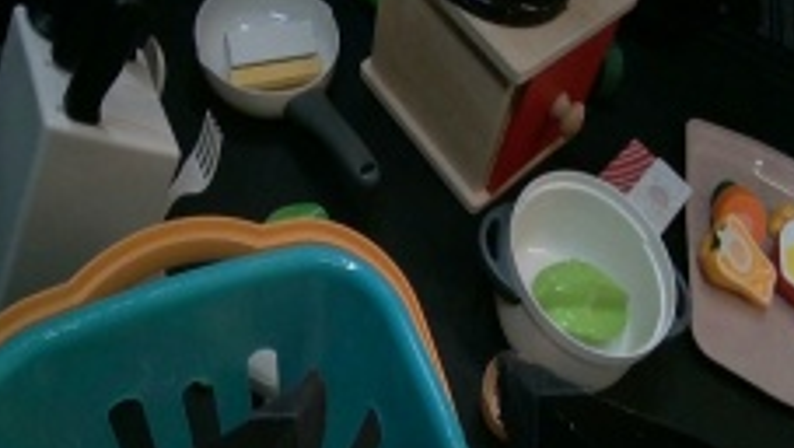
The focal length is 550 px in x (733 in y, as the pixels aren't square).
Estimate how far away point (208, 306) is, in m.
0.232
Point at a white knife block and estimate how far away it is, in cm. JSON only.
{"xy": [47, 194], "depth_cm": 25.8}
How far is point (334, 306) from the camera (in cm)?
24.7
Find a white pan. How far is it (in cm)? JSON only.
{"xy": [232, 5], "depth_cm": 44.8}
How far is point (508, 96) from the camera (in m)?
0.365
